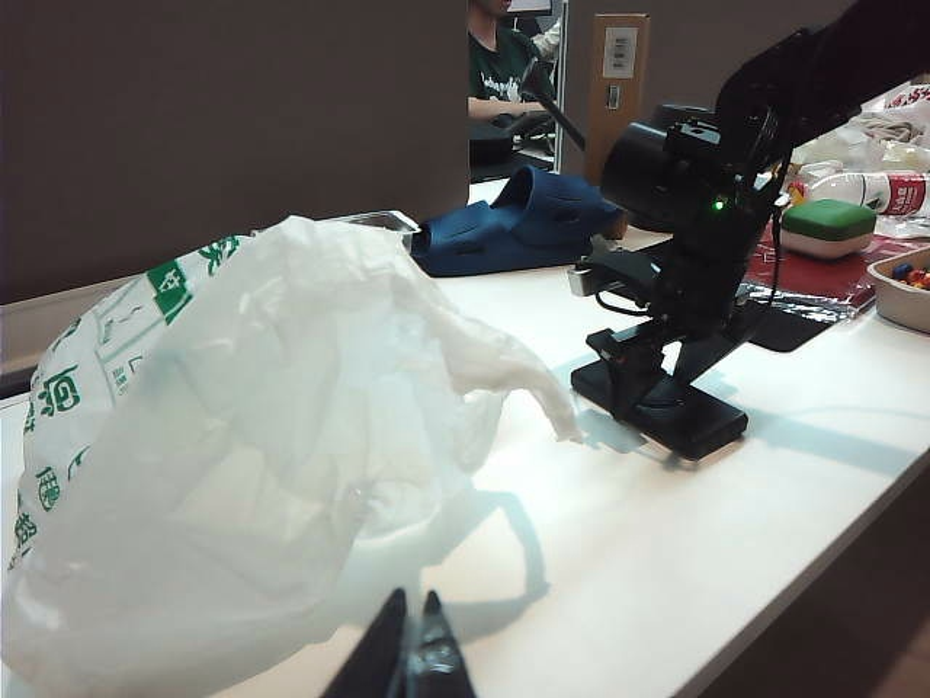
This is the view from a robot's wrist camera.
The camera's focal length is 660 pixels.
1. How far must you still advance to be level with the bag located at (249, 466)? No need to be exact.
Estimated 7 in.
2. Please report the left/right offset of the bag located at (249, 466) from the gripper. No need to be exact.
From here, 4 in to the left.
